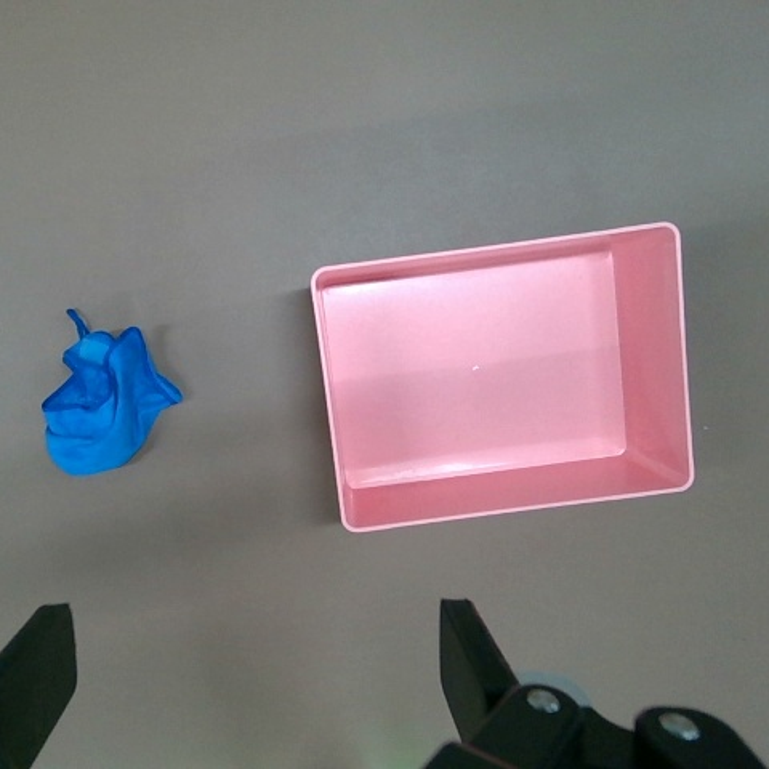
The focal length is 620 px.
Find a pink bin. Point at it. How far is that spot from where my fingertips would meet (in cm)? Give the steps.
Where the fingertips would meet: at (257, 612), depth ≈ 16.4 cm
Pink bin: at (503, 377), depth ≈ 64.1 cm
Forward = object depth − fingertip depth = 64.1 − 16.4 = 47.7 cm
Right of the fingertips ≈ 22.3 cm
Down from the fingertips ≈ -7.0 cm
Straight-line distance = √(forward² + right² + down²) = √(47.7² + 22.3² + (-7.0)²) = 53.1 cm
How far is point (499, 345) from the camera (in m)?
0.64
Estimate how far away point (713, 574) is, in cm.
66.4
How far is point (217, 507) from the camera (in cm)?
66.8
